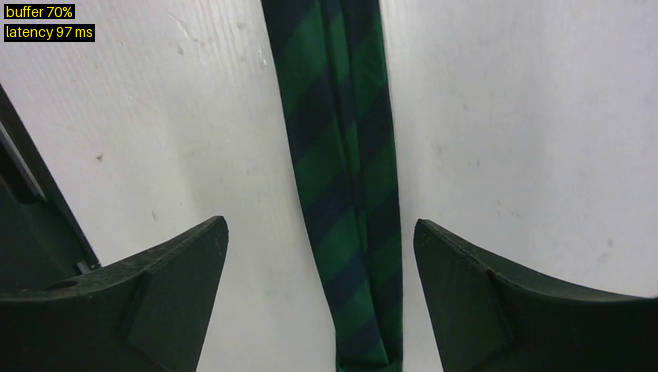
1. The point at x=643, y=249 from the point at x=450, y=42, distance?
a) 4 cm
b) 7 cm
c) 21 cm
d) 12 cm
c)
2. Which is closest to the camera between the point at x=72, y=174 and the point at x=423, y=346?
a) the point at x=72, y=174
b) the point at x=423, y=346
a)
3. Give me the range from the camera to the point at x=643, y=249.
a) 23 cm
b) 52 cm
a)
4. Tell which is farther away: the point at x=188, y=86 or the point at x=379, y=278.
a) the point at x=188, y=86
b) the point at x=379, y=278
b)
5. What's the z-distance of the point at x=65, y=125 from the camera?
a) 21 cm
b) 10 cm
a)
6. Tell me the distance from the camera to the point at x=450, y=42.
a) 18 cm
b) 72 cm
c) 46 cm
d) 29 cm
a)
